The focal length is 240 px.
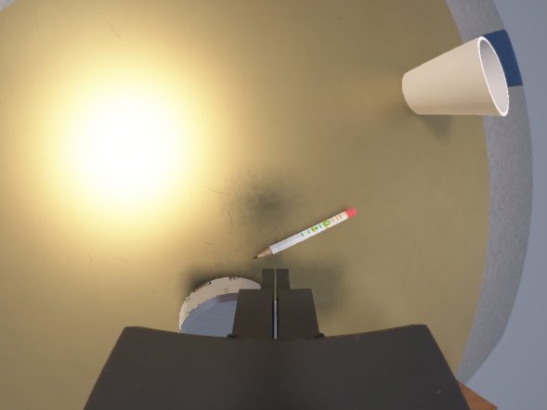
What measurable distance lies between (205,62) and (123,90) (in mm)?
65

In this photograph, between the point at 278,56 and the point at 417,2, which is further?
the point at 417,2

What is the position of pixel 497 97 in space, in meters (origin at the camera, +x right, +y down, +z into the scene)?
(0.228, -0.111, 0.153)

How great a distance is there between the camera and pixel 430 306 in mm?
293

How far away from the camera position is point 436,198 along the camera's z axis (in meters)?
0.260

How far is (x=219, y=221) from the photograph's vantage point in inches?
6.99

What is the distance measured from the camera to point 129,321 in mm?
162

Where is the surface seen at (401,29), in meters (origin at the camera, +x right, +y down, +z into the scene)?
(0.158, -0.218, 0.214)

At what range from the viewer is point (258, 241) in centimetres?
19.0

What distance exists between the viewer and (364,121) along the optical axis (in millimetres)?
208

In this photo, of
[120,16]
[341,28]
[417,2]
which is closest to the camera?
[120,16]

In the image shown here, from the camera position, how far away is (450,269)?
11.75 inches

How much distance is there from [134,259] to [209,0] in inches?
8.66

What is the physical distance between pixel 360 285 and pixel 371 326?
0.231 ft

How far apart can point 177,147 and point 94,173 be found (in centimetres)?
6.7

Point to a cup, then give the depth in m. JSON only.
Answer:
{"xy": [459, 83], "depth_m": 0.148}

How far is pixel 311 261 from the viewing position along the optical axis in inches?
8.19

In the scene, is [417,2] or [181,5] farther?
[417,2]

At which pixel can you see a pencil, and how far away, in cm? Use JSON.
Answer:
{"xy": [307, 233], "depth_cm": 19.5}
